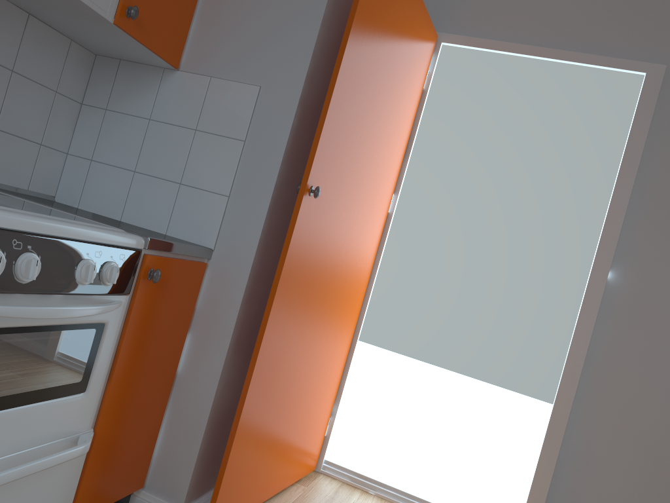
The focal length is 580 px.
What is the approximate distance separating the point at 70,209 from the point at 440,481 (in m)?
5.68

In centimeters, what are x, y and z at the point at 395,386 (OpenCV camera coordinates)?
(147, 267, 1092)

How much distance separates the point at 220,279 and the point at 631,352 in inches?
65.0

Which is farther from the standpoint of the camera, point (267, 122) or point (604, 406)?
point (604, 406)

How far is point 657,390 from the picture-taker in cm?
226

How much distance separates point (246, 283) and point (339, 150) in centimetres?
54

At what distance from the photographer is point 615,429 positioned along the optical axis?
2.29 m

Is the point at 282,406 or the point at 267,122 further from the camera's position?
the point at 282,406

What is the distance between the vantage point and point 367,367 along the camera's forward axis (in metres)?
12.1

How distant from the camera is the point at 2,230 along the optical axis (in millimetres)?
1092

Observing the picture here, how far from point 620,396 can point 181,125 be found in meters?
1.97

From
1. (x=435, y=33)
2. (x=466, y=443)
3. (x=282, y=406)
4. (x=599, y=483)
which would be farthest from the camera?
(x=466, y=443)

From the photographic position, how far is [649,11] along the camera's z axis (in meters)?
2.40

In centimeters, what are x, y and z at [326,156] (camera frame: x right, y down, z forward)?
(3, -29, 187)

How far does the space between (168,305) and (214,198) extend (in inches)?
15.4

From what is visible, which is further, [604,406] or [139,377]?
[604,406]

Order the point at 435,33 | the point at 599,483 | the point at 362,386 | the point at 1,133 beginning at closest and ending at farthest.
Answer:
the point at 1,133, the point at 599,483, the point at 435,33, the point at 362,386

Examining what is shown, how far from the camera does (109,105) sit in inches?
80.7

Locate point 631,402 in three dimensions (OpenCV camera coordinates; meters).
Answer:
(1.24, 0.62, 2.29)

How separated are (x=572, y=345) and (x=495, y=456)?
6.36m

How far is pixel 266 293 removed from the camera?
2006 millimetres

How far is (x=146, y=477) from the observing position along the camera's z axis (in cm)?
187

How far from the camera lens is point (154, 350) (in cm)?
170
